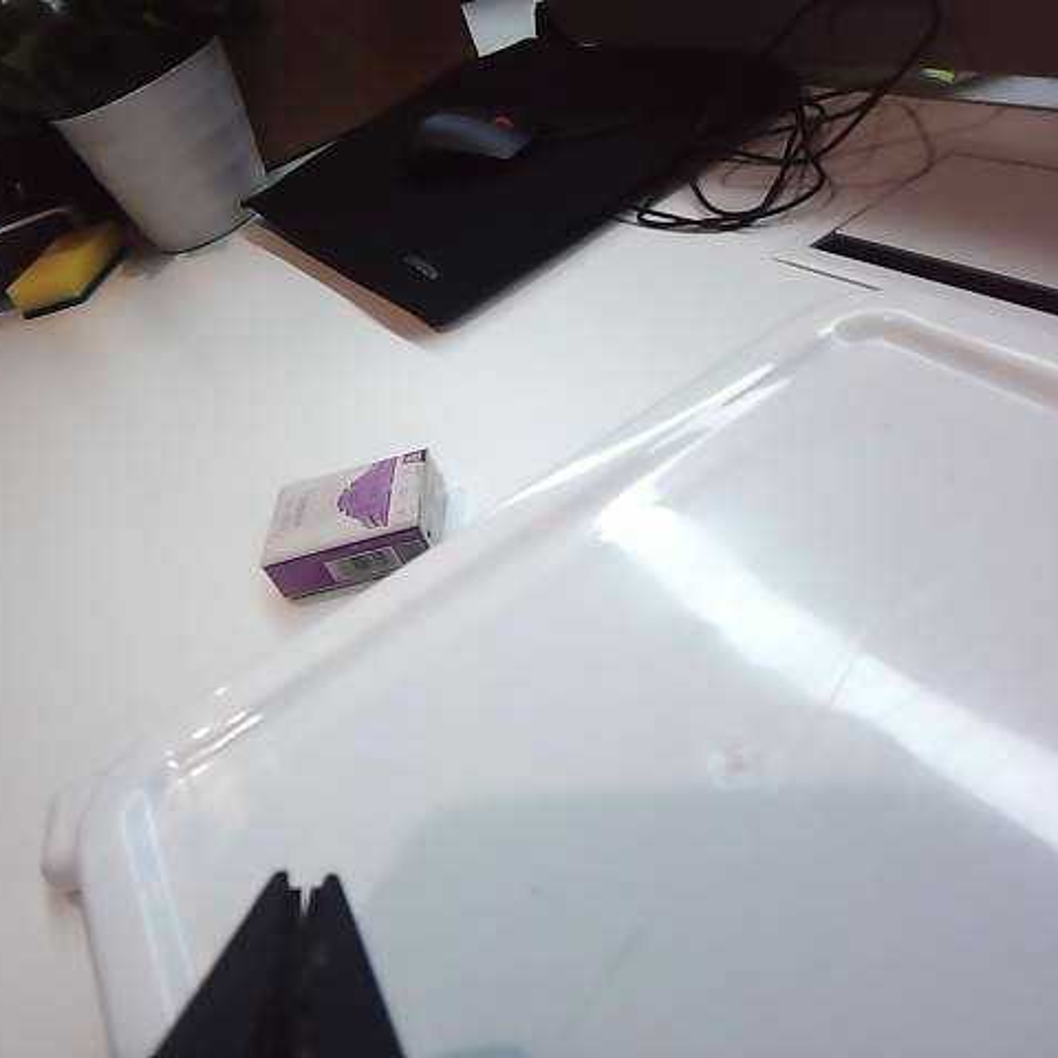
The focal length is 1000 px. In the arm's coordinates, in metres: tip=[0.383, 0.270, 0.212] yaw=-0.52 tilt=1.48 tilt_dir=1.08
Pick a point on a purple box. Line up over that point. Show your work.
Purple box: at (349, 527)
Spot straight below the gripper: below the image
Offset right in the image ≈ -0.074 m
Offset up in the image ≈ 0.280 m
Image right, in the arm's axes = (cos(yaw), sin(yaw)) = (cos(-0.52), sin(-0.52)) = (0.868, -0.497)
Image up, in the arm's axes = (-sin(yaw), cos(yaw)) = (0.497, 0.868)
Move = offset right × image right + offset up × image up = -0.074 × (0.868, -0.497) + 0.280 × (0.497, 0.868) = (0.075, 0.280) m
Goal = tip + move = (0.383, 0.270) + (0.075, 0.280) = (0.458, 0.550) m
Length of the move = √(0.075² + 0.280²) = 0.290 m
Lined up before moving (within 0.02 m)? 0.290 ≥ 0.02, so no
